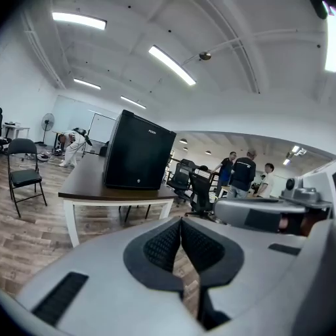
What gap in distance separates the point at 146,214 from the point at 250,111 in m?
3.46

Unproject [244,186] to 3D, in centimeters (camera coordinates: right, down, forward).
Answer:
(143.1, 36.1, 153.4)

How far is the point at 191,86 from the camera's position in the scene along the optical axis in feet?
9.91

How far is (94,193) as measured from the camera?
496mm

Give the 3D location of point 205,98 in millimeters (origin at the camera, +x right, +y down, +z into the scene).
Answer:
(1328, -2605, 3048)

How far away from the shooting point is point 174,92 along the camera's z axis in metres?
3.81

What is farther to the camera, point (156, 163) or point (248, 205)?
point (156, 163)

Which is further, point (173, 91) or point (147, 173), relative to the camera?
point (173, 91)

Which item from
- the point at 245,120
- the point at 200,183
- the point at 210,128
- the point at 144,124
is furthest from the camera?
the point at 210,128

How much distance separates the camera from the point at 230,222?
0.290 feet

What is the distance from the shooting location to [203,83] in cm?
264.5

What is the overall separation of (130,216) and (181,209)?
1171 millimetres

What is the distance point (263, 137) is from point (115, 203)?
2959mm

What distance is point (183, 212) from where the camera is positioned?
2.11 meters

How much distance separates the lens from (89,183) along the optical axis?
0.57m

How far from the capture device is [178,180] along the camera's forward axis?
278.7 centimetres

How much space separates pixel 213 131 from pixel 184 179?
5.753 ft

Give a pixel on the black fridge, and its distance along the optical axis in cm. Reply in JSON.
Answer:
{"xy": [138, 153], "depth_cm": 64.5}
